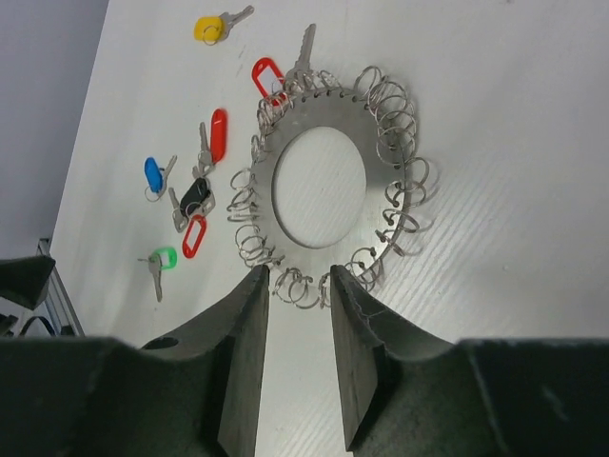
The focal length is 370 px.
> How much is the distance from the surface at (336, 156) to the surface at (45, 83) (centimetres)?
55.0
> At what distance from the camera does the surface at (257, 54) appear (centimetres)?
31.2
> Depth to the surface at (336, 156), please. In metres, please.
0.256
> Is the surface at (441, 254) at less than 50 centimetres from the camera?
Yes.
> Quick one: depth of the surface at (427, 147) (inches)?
8.4
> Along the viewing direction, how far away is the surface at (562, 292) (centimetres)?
17.1
